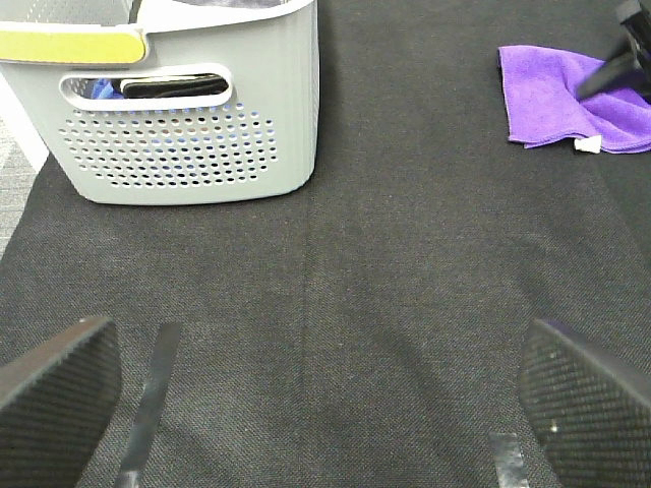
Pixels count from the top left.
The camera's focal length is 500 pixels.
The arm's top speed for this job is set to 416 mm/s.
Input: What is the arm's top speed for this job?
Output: 416 mm/s
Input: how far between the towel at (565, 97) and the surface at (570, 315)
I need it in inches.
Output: about 10.1 in
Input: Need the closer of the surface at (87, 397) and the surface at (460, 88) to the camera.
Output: the surface at (87, 397)
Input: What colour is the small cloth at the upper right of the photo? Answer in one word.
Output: Purple
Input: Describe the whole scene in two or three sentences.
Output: A plastic basket with small holes in its side and some items inside stands at the upper left on a dark, fabric-like surface. A small cloth lies at the upper right, with a dark object partly in view over it. Two ribbed gripper fingers come in from the left and right edges near the bottom, and the surface between them is empty.
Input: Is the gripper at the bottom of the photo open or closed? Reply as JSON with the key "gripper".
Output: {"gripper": "open"}
